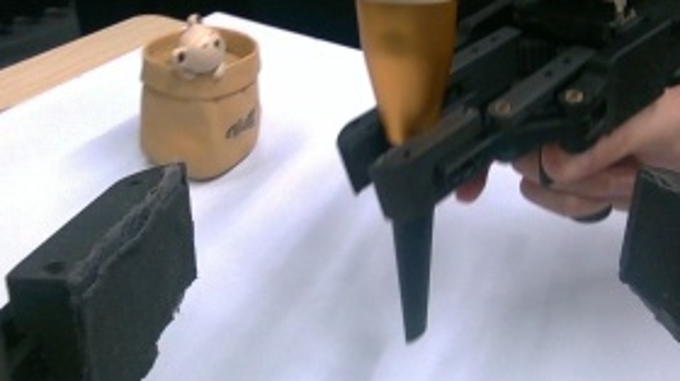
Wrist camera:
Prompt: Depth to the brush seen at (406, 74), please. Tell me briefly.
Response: Maybe 0.159 m.

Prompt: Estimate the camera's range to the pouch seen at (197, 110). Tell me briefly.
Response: Close to 0.323 m.

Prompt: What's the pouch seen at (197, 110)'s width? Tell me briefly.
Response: Around 0.073 m, I'd say.

